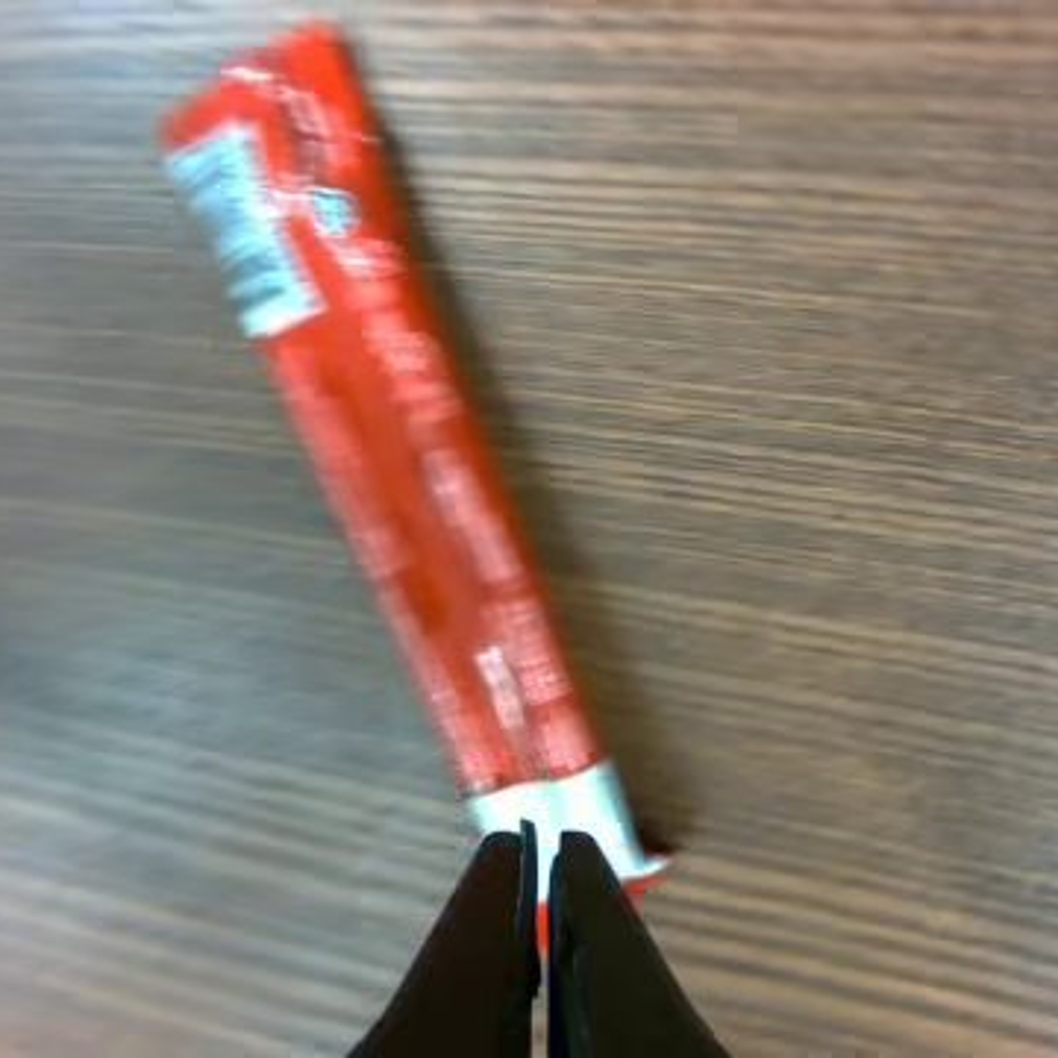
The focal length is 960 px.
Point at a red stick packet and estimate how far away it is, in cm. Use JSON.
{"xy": [271, 142], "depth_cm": 14.7}
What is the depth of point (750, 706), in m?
0.156
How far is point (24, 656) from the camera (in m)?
0.196
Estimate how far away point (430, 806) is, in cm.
17.8
